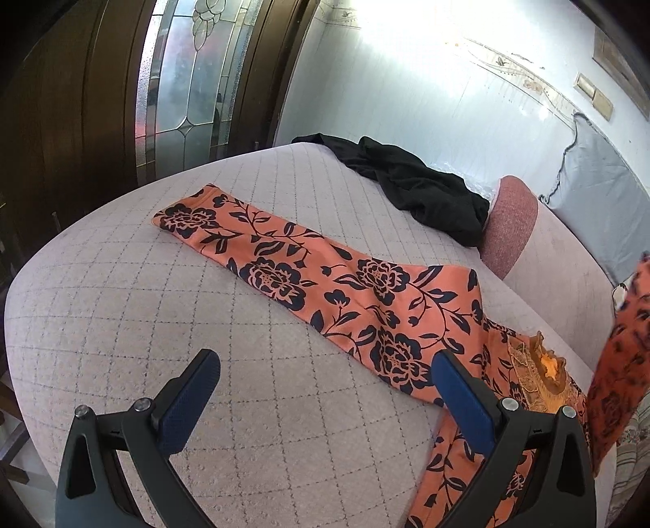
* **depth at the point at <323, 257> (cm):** 28.7
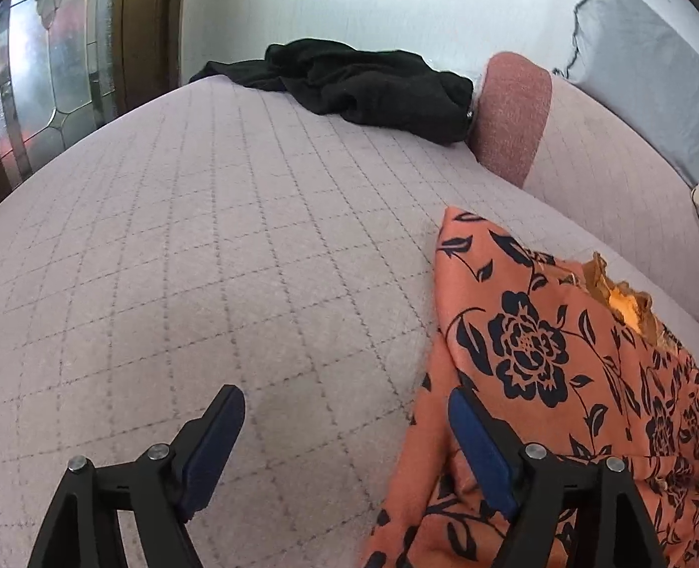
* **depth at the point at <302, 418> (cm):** 12.3
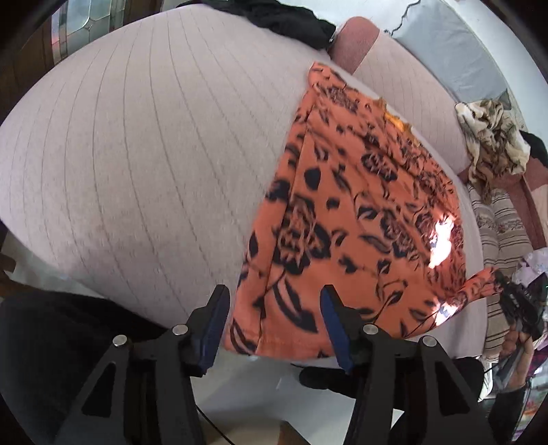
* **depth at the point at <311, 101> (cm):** 24.4
